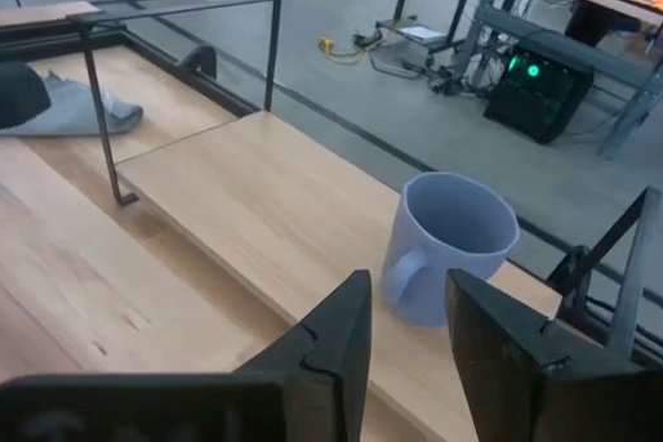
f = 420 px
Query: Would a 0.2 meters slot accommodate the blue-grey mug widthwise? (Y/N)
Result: Y.
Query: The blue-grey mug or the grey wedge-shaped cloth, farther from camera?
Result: grey wedge-shaped cloth
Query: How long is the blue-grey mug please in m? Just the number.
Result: 0.121
